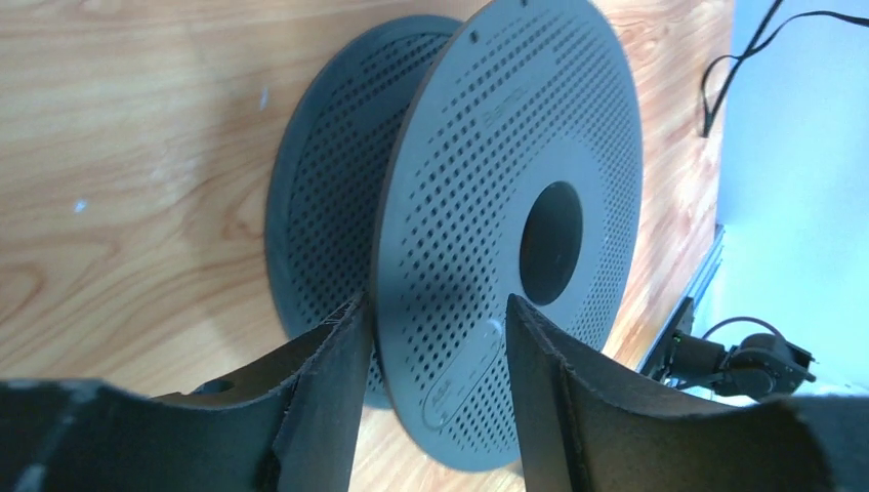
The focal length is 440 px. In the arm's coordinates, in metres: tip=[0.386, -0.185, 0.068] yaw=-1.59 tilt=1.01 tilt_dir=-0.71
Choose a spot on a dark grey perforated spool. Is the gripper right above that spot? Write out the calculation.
Dark grey perforated spool: pixel (520, 128)
Going straight down, the gripper lands at: (438, 302)
Gap right in the picture ≈ 0.032 m
Gap up in the picture ≈ 0.058 m
Picture right, in the arm's axes = (cos(yaw), sin(yaw)) = (cos(-1.59), sin(-1.59)) = (-0.019, -1.000)
Picture up, in the arm's axes = (-sin(yaw), cos(yaw)) = (1.000, -0.019)
Move = gap right · picture right + gap up · picture up = 0.032 · (-0.019, -1.000) + 0.058 · (1.000, -0.019) = (0.057, -0.033) m
New position = tip + move = (0.386, -0.185) + (0.057, -0.033) = (0.443, -0.218) m
Length of the move = √(0.057² + (-0.033)²) = 0.066 m
Lined up (within 0.02 m)? 0.066 ≥ 0.02, so no
